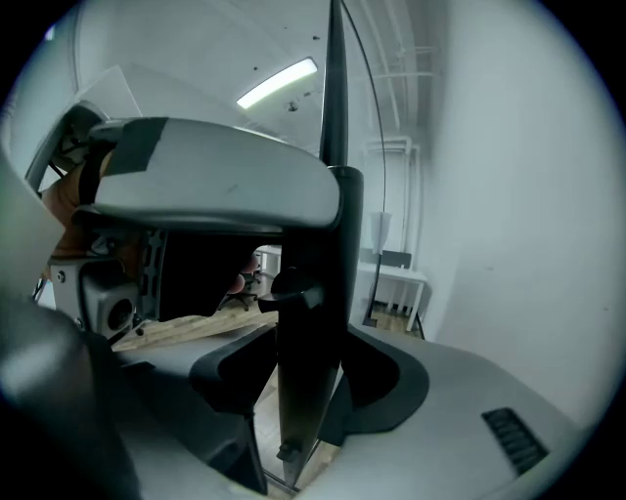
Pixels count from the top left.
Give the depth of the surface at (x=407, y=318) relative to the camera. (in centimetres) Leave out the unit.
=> 190.7
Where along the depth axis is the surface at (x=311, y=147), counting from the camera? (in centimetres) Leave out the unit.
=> 261.9
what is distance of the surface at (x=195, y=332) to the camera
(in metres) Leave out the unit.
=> 1.189
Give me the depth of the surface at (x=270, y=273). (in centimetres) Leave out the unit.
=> 364.8
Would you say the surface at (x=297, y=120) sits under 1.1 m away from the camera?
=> No
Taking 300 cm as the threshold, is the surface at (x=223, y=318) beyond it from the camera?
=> No
